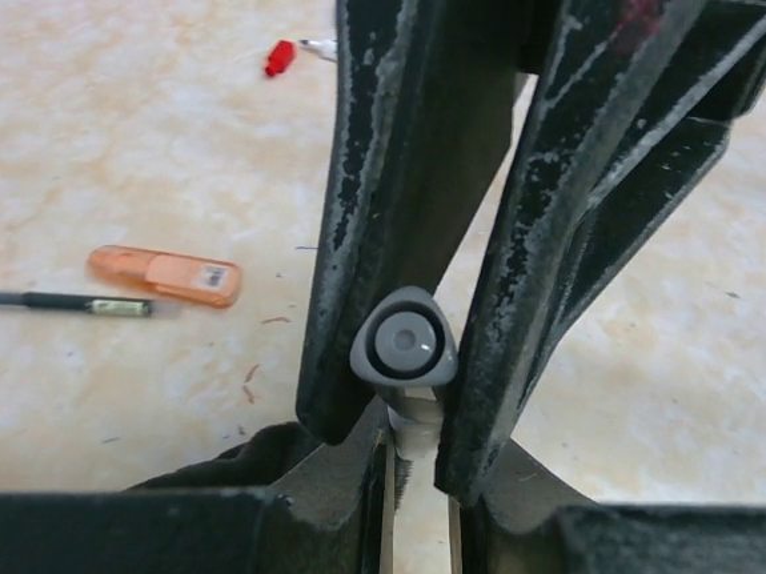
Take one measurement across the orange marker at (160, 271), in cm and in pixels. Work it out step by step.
Actual span ≈ 8.8 cm
Endpoints: (88, 257), (240, 288)
Span in the image = √((240 - 88)² + (288 - 257)²) = 155 px
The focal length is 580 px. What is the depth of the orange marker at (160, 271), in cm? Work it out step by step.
Distance from the camera = focal length × actual span / span in the image = 580 × 8.8 / 155 = 32.9 cm
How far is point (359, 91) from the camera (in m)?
0.060
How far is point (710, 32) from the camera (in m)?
0.077
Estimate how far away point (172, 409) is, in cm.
28.8
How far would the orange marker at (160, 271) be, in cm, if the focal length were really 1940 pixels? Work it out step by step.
Distance from the camera = focal length × actual span / span in the image = 1940 × 8.8 / 155 = 110.1 cm
